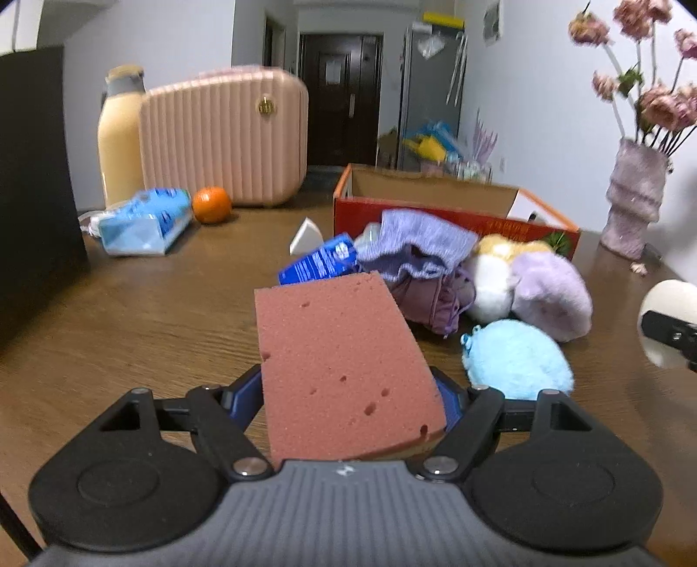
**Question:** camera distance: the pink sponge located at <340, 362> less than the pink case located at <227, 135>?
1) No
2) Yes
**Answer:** 2) Yes

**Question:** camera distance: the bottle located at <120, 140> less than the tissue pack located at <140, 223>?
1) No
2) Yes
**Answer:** 1) No

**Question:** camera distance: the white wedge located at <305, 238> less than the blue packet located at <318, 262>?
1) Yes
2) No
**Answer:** 2) No

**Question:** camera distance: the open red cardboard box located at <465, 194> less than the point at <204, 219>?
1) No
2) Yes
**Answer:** 1) No

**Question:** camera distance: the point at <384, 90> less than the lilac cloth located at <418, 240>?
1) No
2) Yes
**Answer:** 1) No

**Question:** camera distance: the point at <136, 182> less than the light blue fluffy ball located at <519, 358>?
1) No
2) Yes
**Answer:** 1) No

